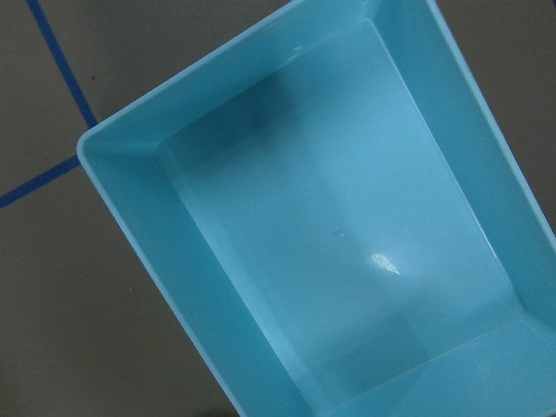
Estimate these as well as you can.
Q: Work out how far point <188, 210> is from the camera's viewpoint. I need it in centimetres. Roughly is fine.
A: The camera is 37 cm from point <188, 210>.
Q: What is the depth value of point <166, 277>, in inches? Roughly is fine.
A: Looks like 11 in.
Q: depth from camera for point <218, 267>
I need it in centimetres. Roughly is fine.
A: Looks like 37 cm.
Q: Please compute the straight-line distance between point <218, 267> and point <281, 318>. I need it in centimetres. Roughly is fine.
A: About 8 cm, straight-line.
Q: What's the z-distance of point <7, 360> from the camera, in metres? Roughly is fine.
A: 0.41 m from the camera.
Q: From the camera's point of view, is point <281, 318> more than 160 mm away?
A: yep
